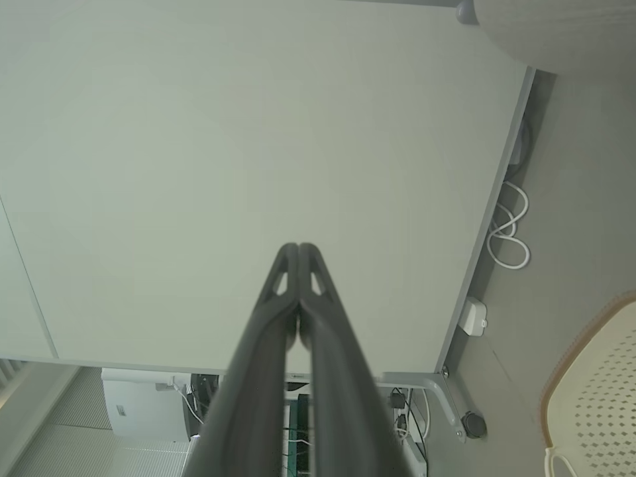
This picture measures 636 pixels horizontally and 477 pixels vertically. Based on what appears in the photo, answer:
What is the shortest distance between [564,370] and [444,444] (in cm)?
86.6

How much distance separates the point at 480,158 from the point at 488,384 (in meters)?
0.592

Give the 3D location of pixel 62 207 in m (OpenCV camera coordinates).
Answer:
(-0.610, -0.074, 0.732)

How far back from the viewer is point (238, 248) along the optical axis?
2.633 feet

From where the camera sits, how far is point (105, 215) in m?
0.747

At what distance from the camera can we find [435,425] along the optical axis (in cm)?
119.2

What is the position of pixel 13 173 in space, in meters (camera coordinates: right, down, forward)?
(-0.696, -0.149, 0.685)

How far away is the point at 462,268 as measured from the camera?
852 mm

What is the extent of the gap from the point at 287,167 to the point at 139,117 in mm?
323

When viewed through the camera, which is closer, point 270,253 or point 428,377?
point 270,253

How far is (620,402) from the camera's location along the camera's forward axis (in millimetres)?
458

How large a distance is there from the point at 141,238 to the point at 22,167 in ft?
0.979

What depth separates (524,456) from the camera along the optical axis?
72.4 centimetres

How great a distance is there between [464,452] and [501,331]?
437 mm

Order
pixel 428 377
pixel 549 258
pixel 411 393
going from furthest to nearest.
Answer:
pixel 411 393, pixel 428 377, pixel 549 258

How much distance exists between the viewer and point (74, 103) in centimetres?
62.7

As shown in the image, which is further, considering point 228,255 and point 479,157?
point 228,255

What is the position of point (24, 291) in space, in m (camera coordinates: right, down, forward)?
(-0.818, 0.148, 0.843)

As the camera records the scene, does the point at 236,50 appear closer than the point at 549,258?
Yes

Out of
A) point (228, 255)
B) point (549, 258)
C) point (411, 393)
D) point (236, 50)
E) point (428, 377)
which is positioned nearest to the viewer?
point (236, 50)

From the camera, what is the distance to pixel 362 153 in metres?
0.706

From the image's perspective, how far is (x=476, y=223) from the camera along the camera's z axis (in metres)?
0.793

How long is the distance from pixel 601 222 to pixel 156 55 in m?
0.863
